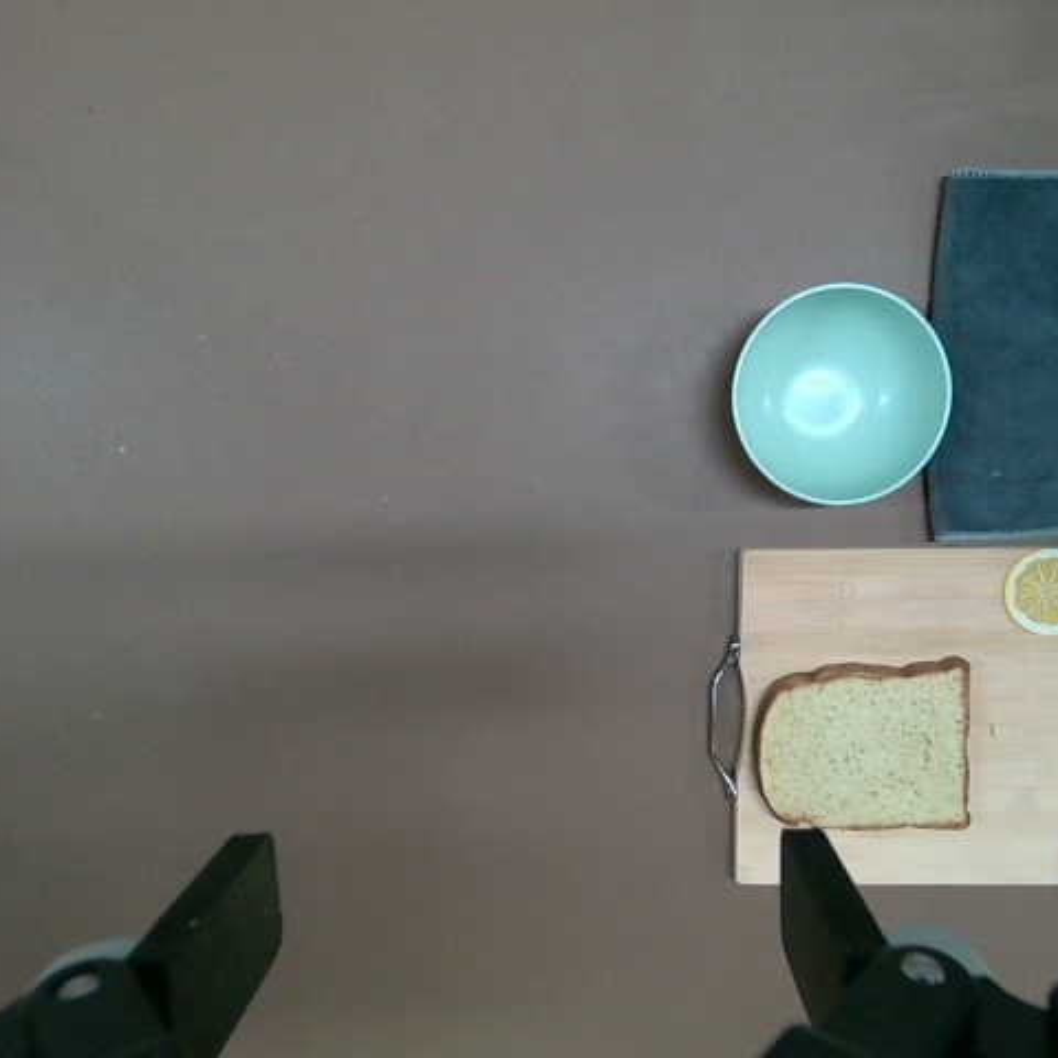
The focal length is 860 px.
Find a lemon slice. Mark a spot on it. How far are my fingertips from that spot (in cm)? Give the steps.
Where the fingertips would meet: pixel (530, 843), depth ~ 16.4 cm
Lemon slice: pixel (1050, 583), depth ~ 56.3 cm
Ahead = object depth - fingertip depth = 56.3 - 16.4 = 39.9 cm
Right of the fingertips ~ 31.9 cm
Down from the fingertips ~ -2.6 cm
Distance = sqrt(ahead**2 + right**2 + down**2) = sqrt(39.9**2 + 31.9**2 + (-2.6)**2) = 51.2 cm
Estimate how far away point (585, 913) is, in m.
0.608
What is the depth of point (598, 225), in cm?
55.6
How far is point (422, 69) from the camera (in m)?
0.547
